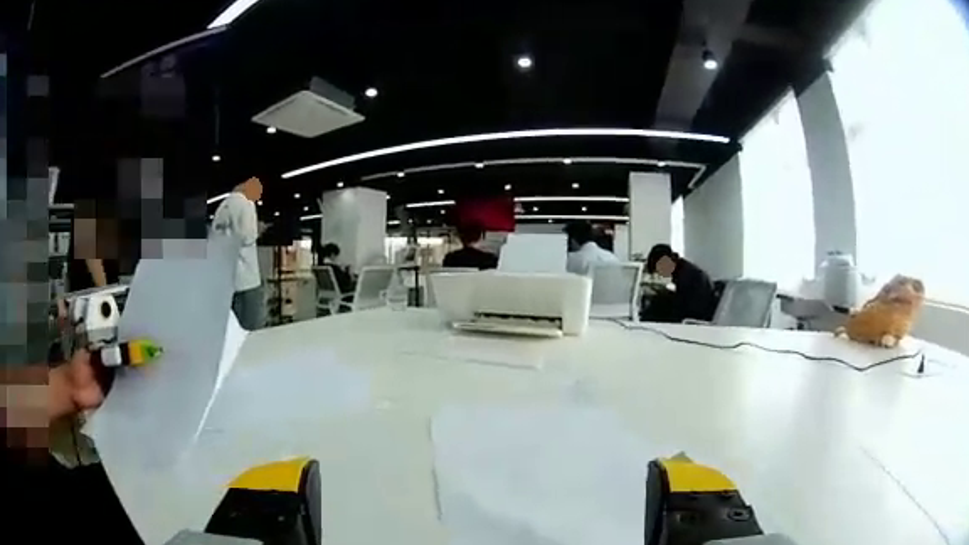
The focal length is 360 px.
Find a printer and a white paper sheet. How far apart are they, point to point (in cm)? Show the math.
Printer: pixel (508, 303), depth: about 92.3 cm
White paper sheet: pixel (539, 483), depth: about 25.6 cm
Difference in the image plane: about 14.9 cm
Depth difference = 92.3 - 25.6 = 66.7 cm
Total distance = sqrt(difference in the image plane^2 + depth difference^2) = sqrt(14.9^2 + 66.7^2) = 68.3 cm
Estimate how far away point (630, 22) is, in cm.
196.3
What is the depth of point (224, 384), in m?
0.423
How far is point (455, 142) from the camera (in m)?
4.269
